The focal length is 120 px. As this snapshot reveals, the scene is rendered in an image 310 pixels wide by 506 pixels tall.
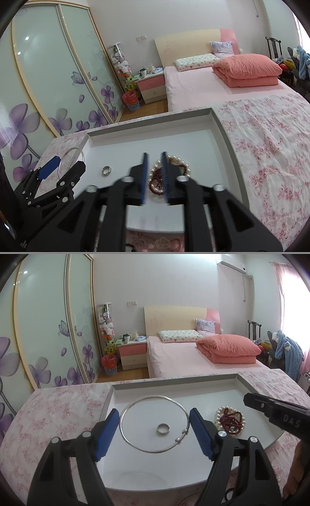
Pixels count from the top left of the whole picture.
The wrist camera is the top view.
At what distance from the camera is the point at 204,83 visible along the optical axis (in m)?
1.079

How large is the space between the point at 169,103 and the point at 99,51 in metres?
1.655

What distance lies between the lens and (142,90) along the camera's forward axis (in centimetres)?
191.7

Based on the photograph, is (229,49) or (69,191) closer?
(69,191)

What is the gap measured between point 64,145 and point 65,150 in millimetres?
51

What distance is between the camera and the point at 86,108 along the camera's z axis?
1.273 m

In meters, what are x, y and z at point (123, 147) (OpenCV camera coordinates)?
(-0.072, 0.048, 0.264)

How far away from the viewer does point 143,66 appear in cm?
198.2

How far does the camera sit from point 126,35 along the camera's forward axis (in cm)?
161.4

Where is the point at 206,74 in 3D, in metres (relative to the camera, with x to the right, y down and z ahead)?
(0.618, -0.622, 1.246)

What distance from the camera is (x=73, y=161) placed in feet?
0.775

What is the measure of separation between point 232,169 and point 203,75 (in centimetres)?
135.2

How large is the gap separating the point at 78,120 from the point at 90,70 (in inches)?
29.39

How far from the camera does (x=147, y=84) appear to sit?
183.7 centimetres

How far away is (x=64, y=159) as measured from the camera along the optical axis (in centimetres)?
30.4

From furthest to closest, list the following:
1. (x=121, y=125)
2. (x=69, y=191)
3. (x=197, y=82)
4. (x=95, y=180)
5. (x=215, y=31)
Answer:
1. (x=215, y=31)
2. (x=197, y=82)
3. (x=121, y=125)
4. (x=95, y=180)
5. (x=69, y=191)

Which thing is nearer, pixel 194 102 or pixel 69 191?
pixel 69 191
